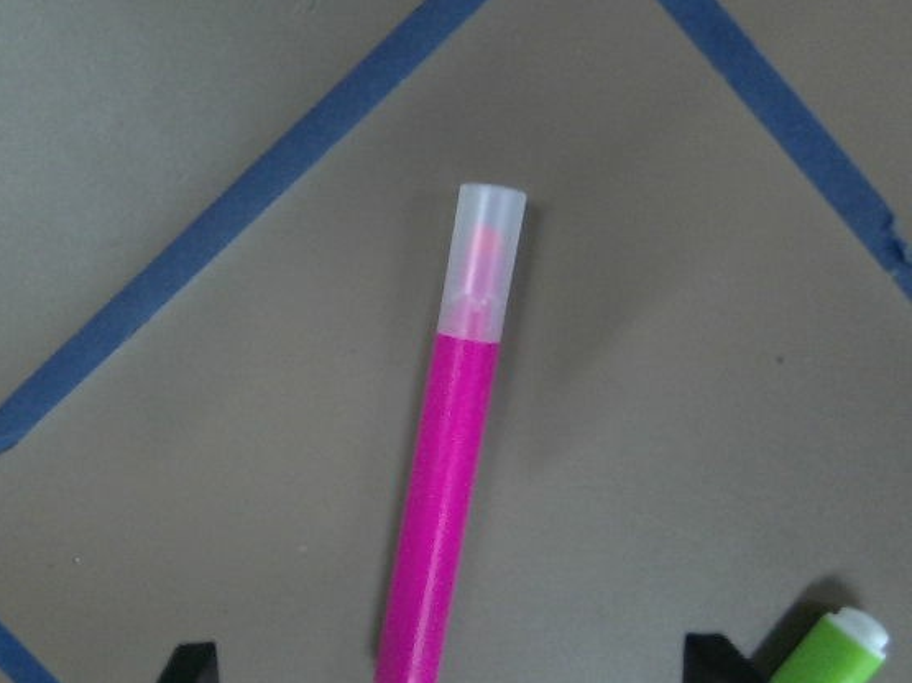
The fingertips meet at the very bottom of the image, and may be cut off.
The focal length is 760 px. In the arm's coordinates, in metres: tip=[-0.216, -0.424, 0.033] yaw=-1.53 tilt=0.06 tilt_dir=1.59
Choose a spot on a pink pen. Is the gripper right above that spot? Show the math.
Pink pen: pixel (490, 209)
Going straight down, the gripper lands at: (446, 608)
Offset right in the picture ~ 0.011 m
Offset up in the picture ~ 0.097 m
Picture right, in the arm's axes = (cos(yaw), sin(yaw)) = (cos(-1.53), sin(-1.53)) = (0.041, -0.999)
Picture up, in the arm's axes = (-sin(yaw), cos(yaw)) = (0.999, 0.041)
Move = offset right * picture right + offset up * picture up = 0.011 * (0.041, -0.999) + 0.097 * (0.999, 0.041) = (0.097, -0.007) m
Target = tip + move = (-0.216, -0.424) + (0.097, -0.007) = (-0.119, -0.431) m
Length of the move = sqrt(0.097**2 + (-0.007)**2) = 0.097 m
Lined up (within 0.02 m)? 0.097 >= 0.02, so no
